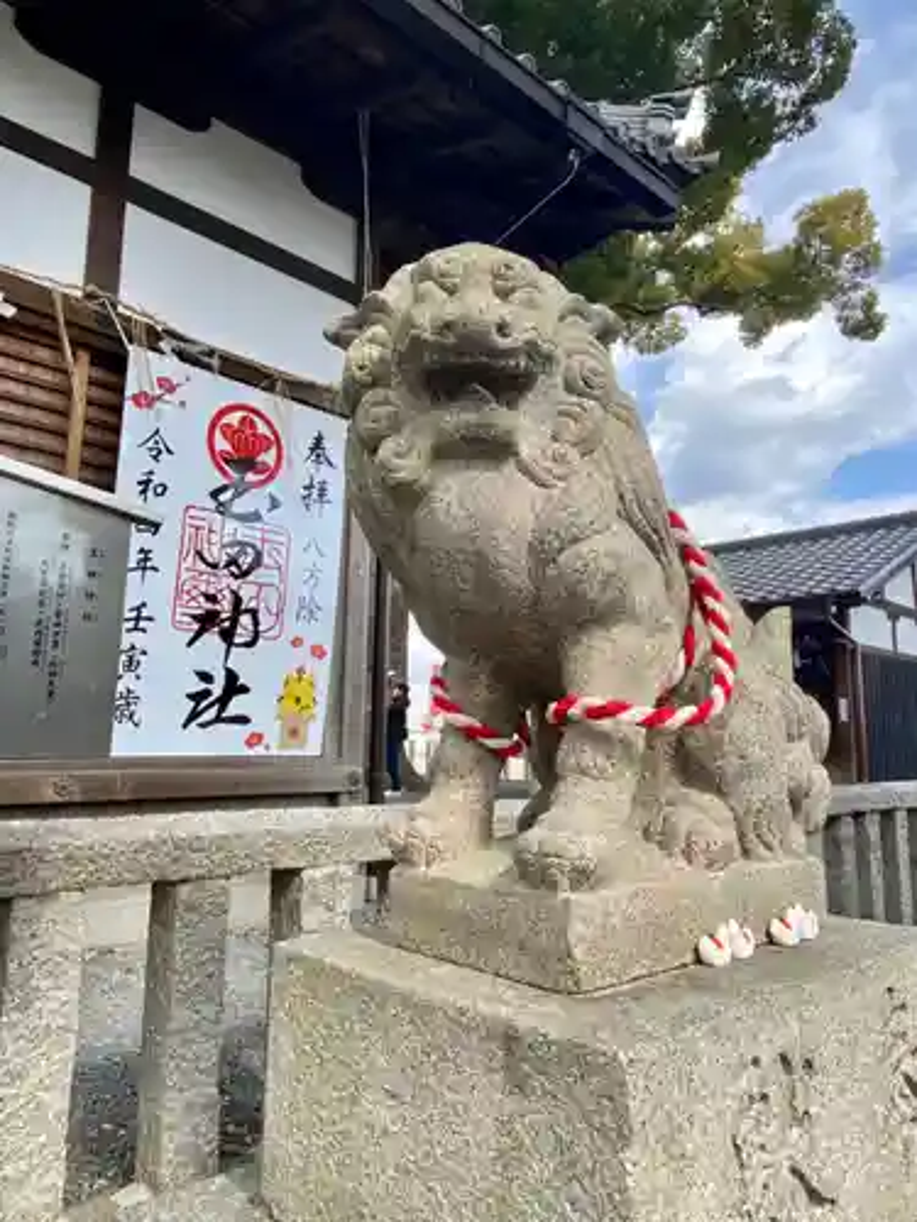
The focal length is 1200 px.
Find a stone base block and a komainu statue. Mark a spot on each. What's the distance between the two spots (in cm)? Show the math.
Stone base block: at (583, 922), depth ≈ 146.7 cm
Komainu statue: at (558, 587), depth ≈ 156.9 cm
Difference across the image ≈ 41.0 cm
Depth difference = 156.9 - 146.7 = 10.2 cm
Total distance = sqrt(difference across the image^2 + depth difference^2) = sqrt(41.0^2 + 10.2^2) = 42.2 cm
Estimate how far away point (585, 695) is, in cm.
158.7
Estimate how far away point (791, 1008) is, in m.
1.544
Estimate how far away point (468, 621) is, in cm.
163.9
